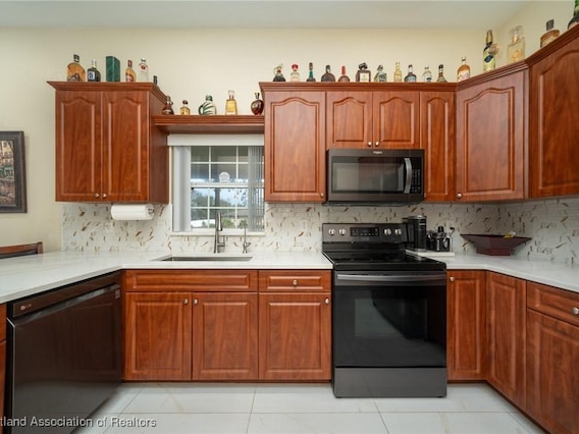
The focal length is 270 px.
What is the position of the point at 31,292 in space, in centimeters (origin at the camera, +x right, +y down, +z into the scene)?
(-115, 34, 123)

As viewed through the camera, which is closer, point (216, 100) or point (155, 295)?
point (155, 295)

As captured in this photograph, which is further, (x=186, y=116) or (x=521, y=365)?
(x=186, y=116)

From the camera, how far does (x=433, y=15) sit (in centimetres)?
233

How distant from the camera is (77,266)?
5.69ft

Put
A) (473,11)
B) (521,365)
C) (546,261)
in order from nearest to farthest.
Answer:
(521,365)
(546,261)
(473,11)

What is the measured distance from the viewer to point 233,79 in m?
2.53

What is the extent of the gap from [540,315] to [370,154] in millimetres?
1391

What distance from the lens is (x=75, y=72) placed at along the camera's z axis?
224 centimetres

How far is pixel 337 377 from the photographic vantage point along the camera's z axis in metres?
1.74

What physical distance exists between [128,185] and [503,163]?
285 cm

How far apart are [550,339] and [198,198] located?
268cm

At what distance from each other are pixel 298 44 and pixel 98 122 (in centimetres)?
185

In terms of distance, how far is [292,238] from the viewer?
2.48 metres

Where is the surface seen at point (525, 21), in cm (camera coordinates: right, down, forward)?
(199, -164, 221)

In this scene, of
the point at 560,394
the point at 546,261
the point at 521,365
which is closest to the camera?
the point at 560,394

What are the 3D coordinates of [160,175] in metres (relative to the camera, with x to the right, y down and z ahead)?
(-1.12, -0.36, 2.38)

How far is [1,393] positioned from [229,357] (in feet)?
3.50

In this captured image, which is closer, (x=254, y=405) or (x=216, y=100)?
(x=254, y=405)

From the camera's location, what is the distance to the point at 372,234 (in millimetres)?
2351

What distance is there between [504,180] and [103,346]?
2.86 metres

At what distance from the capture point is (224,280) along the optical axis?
1.84m

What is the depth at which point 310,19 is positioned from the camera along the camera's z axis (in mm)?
2402
